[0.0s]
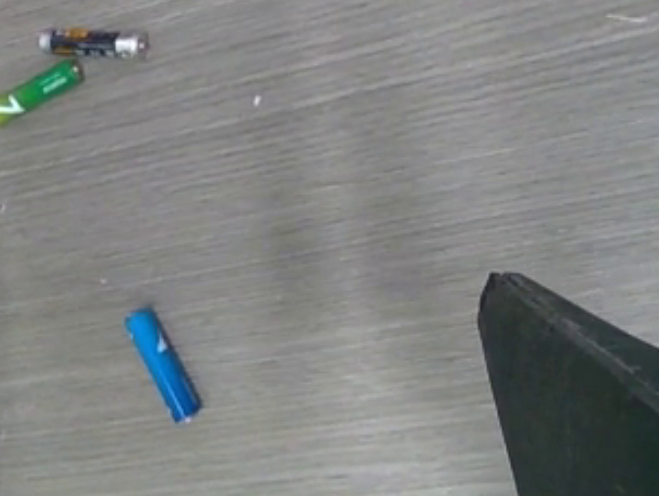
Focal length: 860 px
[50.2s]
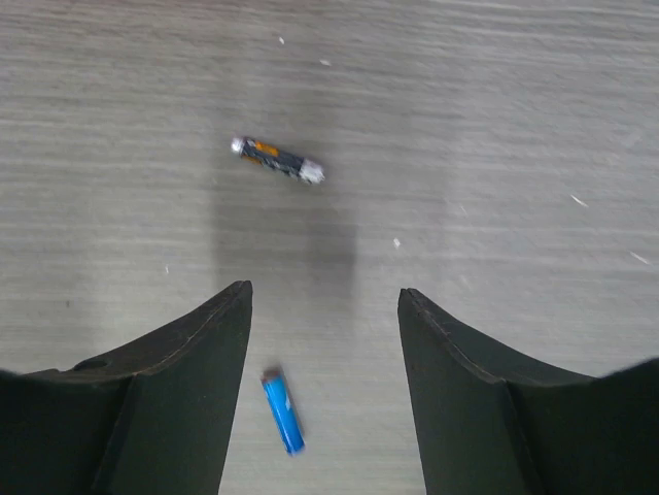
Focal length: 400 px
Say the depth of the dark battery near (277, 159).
Maybe 18.1 cm.
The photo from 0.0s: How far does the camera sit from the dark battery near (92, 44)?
Depth: 31.9 cm.
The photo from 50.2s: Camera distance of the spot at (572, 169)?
Depth: 20.1 cm.
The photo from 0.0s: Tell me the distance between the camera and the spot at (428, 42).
The depth is 30.5 cm.
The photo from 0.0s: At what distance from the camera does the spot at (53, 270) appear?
33.0 cm from the camera.
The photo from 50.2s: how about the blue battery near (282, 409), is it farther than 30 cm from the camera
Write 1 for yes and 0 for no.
0
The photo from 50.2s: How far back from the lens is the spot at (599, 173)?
Looks like 20.2 cm.
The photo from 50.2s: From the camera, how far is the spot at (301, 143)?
The depth is 18.9 cm.
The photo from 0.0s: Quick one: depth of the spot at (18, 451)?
It's roughly 33.2 cm from the lens.
